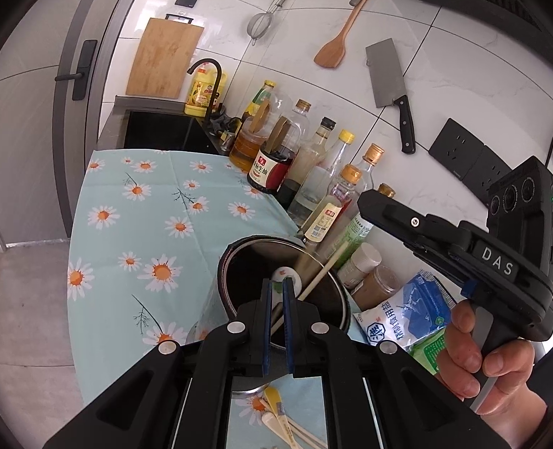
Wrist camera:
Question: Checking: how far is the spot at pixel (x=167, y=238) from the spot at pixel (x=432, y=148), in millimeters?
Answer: About 504 millimeters.

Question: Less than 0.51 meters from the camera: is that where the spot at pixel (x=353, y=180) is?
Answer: yes

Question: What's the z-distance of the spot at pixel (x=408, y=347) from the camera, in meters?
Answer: Its depth is about 0.323 meters.

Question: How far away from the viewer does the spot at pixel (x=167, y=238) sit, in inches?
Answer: It's 13.2 inches away.

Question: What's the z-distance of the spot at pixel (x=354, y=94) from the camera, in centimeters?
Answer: Its depth is about 44.5 centimeters.

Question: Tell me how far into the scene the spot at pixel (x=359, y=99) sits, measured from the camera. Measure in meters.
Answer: Maybe 0.438 meters.

